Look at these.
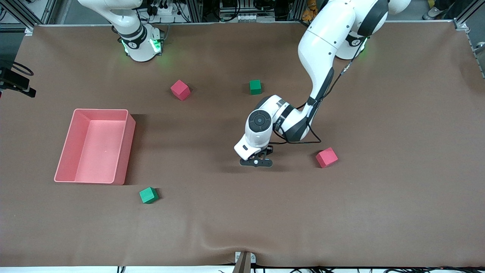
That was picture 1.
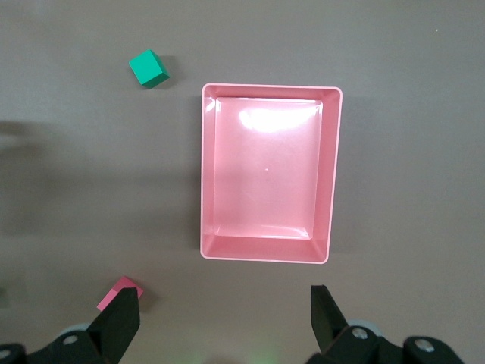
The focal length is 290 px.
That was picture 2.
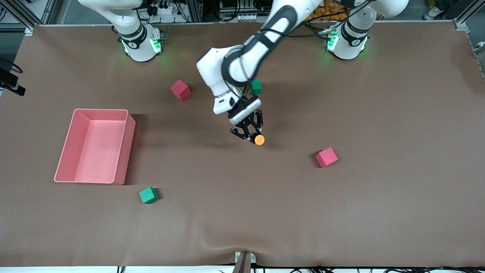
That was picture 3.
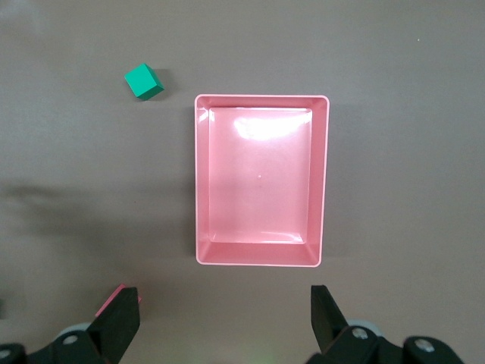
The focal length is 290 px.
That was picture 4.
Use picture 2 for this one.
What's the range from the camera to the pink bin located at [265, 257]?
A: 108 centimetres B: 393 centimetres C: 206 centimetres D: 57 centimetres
D

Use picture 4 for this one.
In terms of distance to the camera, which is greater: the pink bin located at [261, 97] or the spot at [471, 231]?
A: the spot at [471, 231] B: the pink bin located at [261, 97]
A

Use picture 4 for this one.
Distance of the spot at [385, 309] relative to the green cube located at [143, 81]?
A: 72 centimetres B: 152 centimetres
A

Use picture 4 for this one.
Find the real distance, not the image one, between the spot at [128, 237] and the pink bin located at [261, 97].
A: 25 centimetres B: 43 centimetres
B

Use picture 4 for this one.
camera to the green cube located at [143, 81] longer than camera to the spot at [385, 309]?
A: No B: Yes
A

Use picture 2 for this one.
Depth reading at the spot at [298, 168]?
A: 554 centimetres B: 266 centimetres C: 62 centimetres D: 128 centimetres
C

